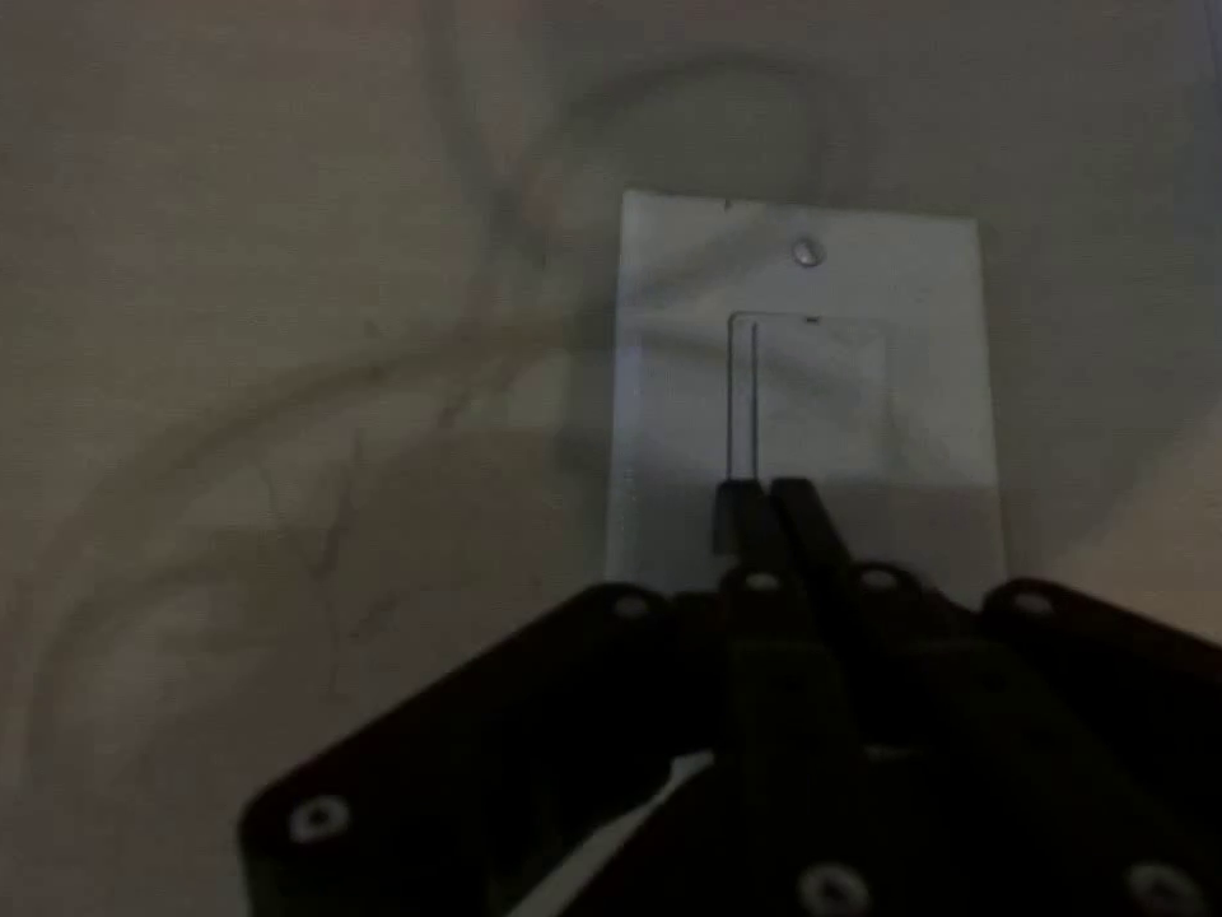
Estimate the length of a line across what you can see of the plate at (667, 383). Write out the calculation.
True size ≈ 8.1 cm
Edge pixels: (613, 390), (991, 399)
Size in the image = √((991 − 613)² + (399 − 390)²) = 378 px
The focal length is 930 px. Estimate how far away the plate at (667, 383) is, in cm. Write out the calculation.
Distance = focal length × true size ÷ size in the image = 930 × 8.1 ÷ 378 = 19.9 cm
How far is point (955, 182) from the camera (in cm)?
21.5
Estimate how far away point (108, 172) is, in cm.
19.7
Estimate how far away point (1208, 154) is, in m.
0.226
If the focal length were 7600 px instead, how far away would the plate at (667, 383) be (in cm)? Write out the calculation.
Distance = focal length × true size ÷ size in the image = 7600 × 8.1 ÷ 378 = 162.9 cm
